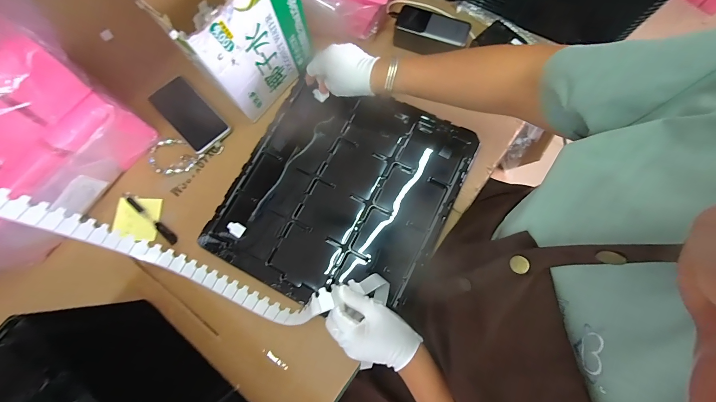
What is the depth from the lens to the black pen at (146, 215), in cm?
52.4
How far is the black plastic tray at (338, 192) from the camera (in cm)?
50.4
